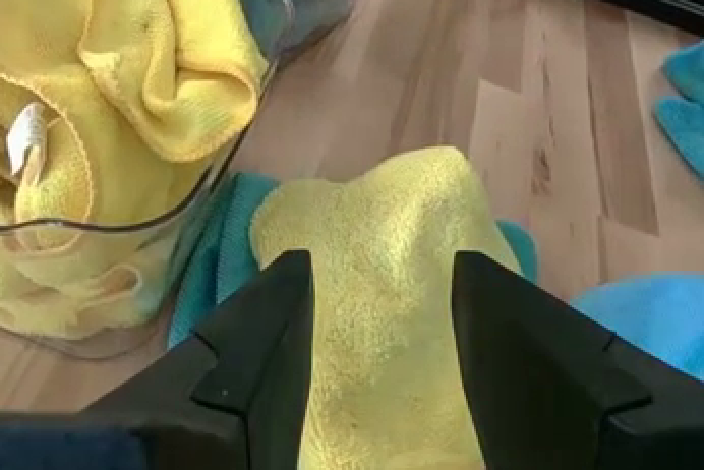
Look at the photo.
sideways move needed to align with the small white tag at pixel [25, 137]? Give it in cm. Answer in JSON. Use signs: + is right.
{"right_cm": -10.3}
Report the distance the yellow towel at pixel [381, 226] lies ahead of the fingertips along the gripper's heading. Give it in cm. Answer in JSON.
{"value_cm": 16.4}
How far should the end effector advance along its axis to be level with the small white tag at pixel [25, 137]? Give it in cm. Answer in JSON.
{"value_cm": 9.4}
